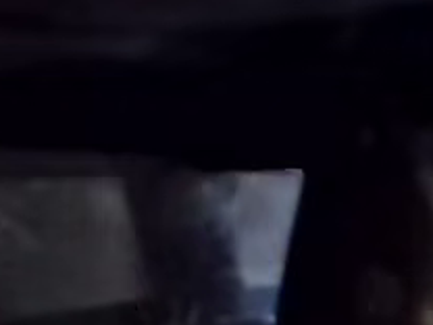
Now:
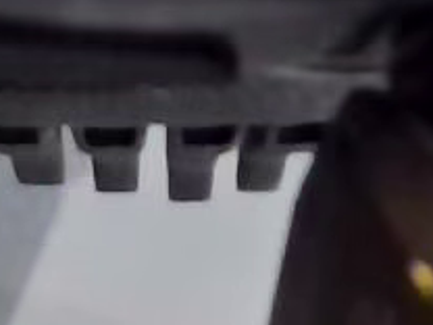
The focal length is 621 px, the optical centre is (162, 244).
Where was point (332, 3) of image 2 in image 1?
on the gripper
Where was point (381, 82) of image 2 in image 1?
on the gripper
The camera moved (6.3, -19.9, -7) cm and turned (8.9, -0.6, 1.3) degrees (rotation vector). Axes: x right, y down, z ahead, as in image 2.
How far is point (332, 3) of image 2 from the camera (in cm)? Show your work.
In image 1: it moves with the camera, so can't triangulate
Depth by eye ≈ 4.8 cm
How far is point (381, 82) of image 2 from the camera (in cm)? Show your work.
In image 1: it moves with the camera, so can't triangulate
Depth by eye ≈ 5.8 cm
